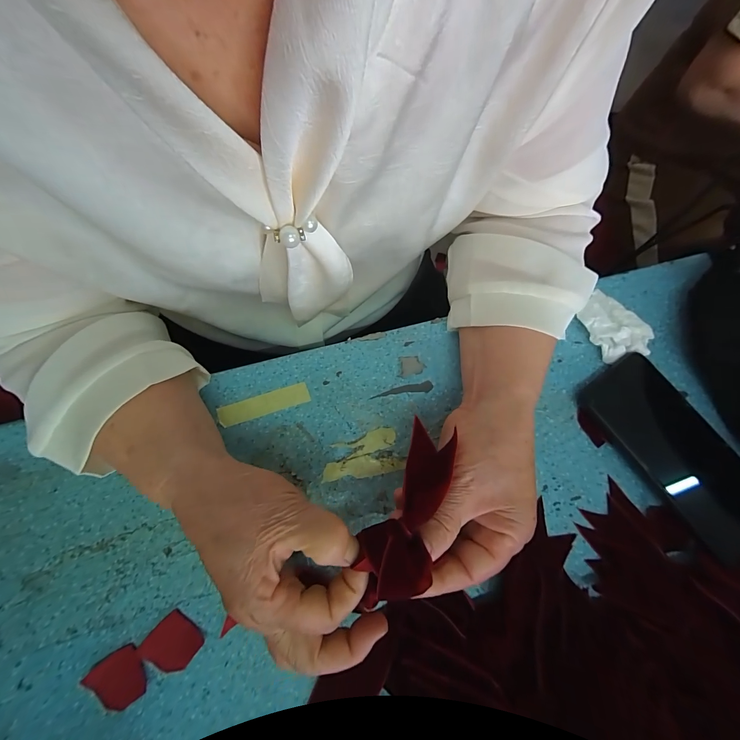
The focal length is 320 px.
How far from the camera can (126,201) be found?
0.161 m

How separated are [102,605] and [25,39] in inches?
12.57

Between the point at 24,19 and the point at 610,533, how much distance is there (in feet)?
1.384

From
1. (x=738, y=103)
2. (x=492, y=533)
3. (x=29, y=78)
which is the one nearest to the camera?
(x=29, y=78)

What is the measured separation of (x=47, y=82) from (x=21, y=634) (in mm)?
337

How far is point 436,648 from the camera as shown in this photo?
221mm

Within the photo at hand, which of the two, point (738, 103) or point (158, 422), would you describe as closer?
point (158, 422)

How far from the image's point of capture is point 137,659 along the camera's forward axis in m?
0.226

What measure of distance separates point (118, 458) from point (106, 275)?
119 millimetres

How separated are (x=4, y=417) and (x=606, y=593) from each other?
3.280ft

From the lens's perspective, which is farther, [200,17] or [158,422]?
[158,422]

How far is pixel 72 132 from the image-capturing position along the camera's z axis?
0.445 ft

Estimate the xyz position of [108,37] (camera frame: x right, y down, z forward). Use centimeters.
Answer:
(-8.0, -10.2, 9.9)

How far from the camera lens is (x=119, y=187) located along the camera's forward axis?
155mm

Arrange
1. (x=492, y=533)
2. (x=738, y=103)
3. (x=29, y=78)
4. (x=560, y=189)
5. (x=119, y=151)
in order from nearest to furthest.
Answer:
(x=29, y=78) → (x=119, y=151) → (x=492, y=533) → (x=560, y=189) → (x=738, y=103)

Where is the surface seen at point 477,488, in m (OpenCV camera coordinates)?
(0.064, 0.070, 0.191)

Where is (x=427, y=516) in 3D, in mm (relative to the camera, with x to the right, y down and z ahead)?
(34, 86, 190)

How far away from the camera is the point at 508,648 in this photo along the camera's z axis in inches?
8.44

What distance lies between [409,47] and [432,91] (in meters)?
0.027

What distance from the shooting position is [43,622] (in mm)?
230

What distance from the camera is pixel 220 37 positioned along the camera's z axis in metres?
0.126

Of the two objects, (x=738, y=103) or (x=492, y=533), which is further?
(x=738, y=103)

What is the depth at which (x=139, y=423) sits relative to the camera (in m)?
0.199
